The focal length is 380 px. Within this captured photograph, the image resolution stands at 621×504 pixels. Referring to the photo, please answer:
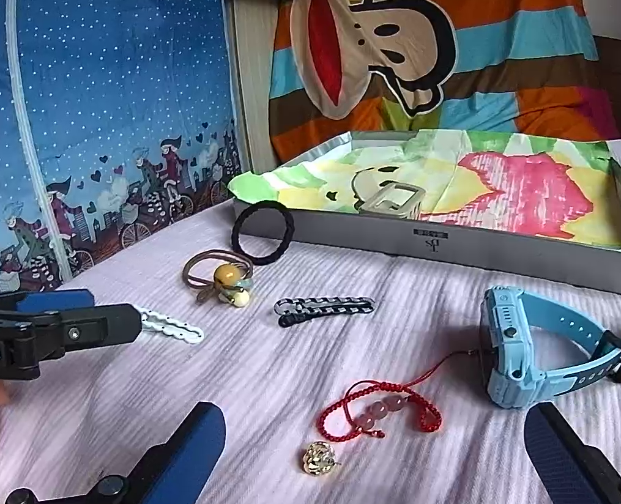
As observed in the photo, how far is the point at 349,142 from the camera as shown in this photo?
505mm

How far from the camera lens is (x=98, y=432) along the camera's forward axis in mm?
151

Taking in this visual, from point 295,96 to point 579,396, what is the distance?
1.476 meters

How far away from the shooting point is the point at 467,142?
41.9 centimetres

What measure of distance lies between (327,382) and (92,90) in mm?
968

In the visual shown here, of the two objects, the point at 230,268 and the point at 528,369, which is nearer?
the point at 528,369

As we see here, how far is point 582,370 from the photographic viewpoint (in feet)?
0.400

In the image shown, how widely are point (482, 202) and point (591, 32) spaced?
4.825 ft

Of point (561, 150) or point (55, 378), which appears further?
point (561, 150)

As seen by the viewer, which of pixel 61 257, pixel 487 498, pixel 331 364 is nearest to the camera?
pixel 487 498

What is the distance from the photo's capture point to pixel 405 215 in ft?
0.851

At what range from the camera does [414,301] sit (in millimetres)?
214

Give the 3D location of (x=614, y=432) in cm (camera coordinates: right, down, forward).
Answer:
(12.4, 7.2, 10.3)

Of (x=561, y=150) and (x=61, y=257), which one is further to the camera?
(x=61, y=257)

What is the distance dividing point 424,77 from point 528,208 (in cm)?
123.1

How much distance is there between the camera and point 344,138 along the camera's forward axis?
0.495 m

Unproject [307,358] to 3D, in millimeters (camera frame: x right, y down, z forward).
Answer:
(-2, 55, 191)

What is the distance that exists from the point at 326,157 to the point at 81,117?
705 mm

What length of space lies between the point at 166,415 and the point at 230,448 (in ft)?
0.123

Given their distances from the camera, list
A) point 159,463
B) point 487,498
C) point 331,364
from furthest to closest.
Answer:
point 331,364
point 487,498
point 159,463

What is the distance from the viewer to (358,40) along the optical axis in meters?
1.319

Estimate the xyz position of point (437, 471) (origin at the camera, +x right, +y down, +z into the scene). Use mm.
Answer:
(49, 87, 125)

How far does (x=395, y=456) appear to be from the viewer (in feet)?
0.449
